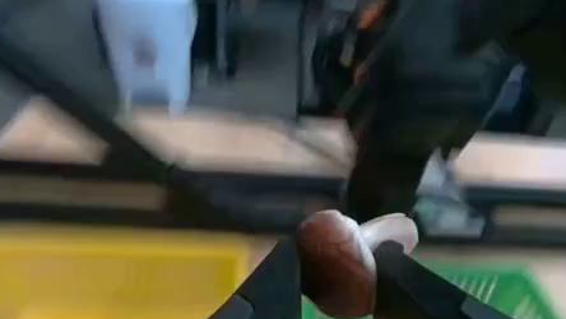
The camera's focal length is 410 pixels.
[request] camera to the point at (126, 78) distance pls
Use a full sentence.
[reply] The estimated depth of the point at (126, 78) from the camera is 75.6 in.
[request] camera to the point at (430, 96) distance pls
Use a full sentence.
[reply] The estimated depth of the point at (430, 96) from the camera is 9.7 in.
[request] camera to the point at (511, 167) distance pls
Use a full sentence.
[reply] The estimated depth of the point at (511, 167) from the camera is 17.2 in.
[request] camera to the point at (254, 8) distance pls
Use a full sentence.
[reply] The estimated depth of the point at (254, 8) from the camera is 108.5 in.
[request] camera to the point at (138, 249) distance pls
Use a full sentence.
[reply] The estimated depth of the point at (138, 249) from the camera is 9.5 in.
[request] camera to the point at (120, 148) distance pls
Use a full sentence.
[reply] The estimated depth of the point at (120, 148) from the camera is 10.8 in.
